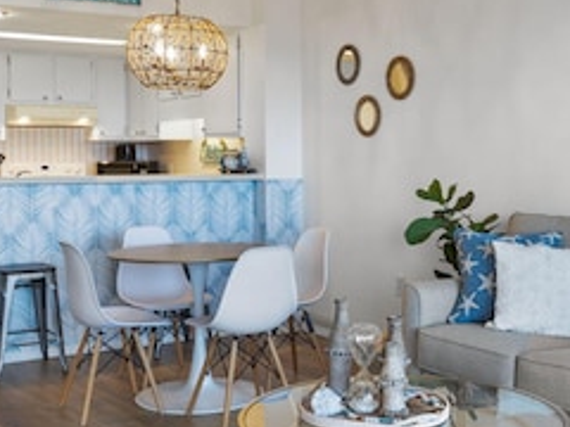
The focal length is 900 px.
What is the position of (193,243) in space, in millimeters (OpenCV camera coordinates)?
(-568, 178, 5692)

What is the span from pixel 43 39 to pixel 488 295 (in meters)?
4.89

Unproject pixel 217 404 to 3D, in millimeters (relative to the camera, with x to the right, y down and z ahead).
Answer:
(-324, 923, 4464)

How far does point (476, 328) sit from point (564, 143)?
1159 millimetres

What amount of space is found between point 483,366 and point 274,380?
170 centimetres

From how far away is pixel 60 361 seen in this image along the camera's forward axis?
5.59 m

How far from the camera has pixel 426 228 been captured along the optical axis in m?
4.62

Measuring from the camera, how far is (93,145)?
902 centimetres

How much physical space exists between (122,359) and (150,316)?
1.18 metres

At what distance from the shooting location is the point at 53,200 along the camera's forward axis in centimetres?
576

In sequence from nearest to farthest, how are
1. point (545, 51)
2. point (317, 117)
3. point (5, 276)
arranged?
1. point (545, 51)
2. point (5, 276)
3. point (317, 117)

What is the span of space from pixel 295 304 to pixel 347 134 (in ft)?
6.44

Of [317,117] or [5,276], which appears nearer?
[5,276]

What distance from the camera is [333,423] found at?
2433 mm

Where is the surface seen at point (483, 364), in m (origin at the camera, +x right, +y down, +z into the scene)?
(0.78, 0.58, 3.51)

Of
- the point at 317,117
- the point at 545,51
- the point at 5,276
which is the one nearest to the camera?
the point at 545,51

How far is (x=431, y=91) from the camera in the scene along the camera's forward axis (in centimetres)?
522

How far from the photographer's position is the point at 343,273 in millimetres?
6040

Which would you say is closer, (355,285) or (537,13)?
(537,13)

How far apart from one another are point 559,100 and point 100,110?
208 inches

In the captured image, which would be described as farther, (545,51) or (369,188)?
(369,188)

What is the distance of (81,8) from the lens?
225 inches

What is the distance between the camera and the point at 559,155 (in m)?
4.41
